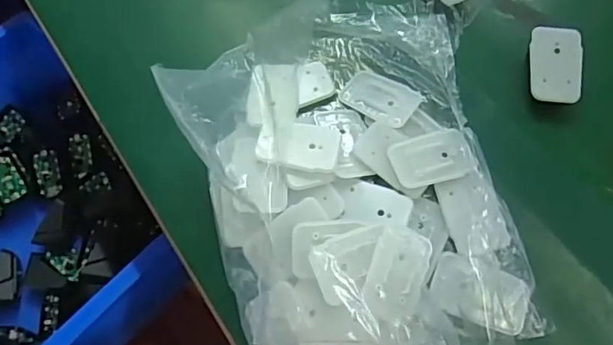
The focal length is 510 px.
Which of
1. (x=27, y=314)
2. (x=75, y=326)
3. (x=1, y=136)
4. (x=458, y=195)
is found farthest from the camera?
(x=1, y=136)

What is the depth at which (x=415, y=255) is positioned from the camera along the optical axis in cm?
38.9

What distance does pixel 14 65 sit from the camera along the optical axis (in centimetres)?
66.1

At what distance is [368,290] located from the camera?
0.371 metres

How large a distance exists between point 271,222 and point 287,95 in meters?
0.118

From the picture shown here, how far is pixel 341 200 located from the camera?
415 mm

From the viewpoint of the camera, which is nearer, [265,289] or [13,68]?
[265,289]

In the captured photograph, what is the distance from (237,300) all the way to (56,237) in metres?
0.370

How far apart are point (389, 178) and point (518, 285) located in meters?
0.124

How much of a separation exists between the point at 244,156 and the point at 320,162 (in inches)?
2.49

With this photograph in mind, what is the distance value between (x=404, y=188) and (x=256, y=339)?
16.0cm

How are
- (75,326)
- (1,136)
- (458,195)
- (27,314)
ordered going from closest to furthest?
(458,195), (75,326), (27,314), (1,136)

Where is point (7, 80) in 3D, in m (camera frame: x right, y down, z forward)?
(-0.388, -0.120, 0.669)

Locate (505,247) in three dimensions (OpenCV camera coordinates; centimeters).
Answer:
(15.0, 5.6, 38.4)

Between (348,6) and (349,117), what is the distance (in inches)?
4.10

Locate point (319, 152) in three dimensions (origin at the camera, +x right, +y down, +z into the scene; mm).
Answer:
(12, -17, 417)

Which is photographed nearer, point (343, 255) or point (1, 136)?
point (343, 255)

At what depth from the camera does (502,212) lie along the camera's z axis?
15.75 inches

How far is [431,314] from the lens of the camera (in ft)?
1.224

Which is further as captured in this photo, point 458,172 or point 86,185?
point 86,185

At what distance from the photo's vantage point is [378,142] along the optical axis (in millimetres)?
430

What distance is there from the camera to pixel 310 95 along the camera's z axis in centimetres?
45.6

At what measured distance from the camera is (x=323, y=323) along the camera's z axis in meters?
0.368
